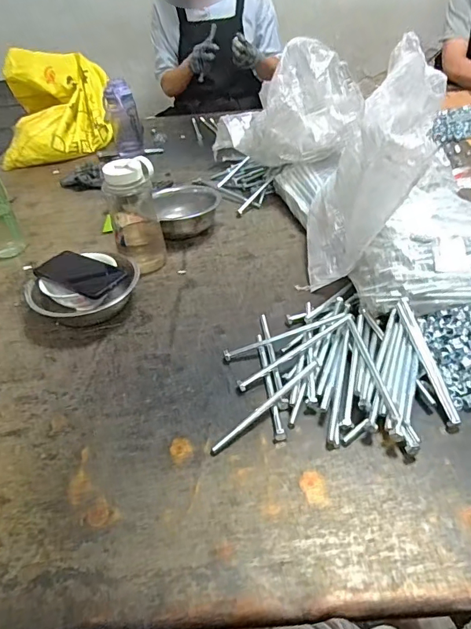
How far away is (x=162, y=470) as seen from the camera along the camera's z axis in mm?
550

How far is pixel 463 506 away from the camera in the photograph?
1.596 feet

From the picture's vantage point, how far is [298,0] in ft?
7.373

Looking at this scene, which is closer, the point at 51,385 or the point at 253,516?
the point at 253,516

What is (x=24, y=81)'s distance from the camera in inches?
54.51

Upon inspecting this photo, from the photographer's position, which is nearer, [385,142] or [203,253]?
[385,142]

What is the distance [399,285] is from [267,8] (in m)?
1.445

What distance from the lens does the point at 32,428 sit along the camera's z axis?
24.01 inches

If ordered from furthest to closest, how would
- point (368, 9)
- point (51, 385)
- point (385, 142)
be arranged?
point (368, 9)
point (51, 385)
point (385, 142)

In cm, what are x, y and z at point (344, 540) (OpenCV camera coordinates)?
(11.4, 23.7, 47.0)

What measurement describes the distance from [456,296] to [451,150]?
706 millimetres

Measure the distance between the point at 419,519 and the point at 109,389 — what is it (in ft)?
1.425

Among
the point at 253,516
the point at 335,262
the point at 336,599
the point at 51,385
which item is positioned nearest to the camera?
the point at 336,599

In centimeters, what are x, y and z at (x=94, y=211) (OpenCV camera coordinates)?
(-33.6, -24.6, 107.7)

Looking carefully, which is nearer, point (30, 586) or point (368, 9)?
point (30, 586)

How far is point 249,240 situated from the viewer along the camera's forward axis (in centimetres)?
94.1

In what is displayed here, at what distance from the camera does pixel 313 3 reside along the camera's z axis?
2230 mm

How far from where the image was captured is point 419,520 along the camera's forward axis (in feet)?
1.571

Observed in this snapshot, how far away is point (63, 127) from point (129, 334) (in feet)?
2.899

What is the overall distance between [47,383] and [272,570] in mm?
414

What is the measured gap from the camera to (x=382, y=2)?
208.5 cm

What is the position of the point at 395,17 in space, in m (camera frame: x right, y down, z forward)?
(0.747, -1.388, 2.076)

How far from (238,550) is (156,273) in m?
0.536
